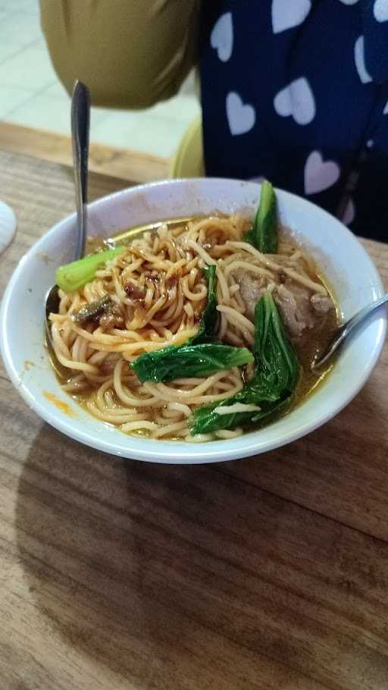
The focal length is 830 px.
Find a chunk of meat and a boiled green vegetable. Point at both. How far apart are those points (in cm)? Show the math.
Chunk of meat: pixel (295, 308), depth ≈ 42.9 cm
Boiled green vegetable: pixel (262, 381), depth ≈ 40.0 cm
Offset across the image ≈ 4.1 cm
Depth offset = 42.9 − 40.0 = 2.9 cm
Distance = √(offset across the image² + depth offset²) = √(4.1² + 2.9²) = 5.0 cm
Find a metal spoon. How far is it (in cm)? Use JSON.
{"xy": [79, 188], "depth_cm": 46.5}
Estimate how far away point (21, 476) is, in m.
0.409
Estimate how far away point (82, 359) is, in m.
0.430
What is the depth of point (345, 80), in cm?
51.2
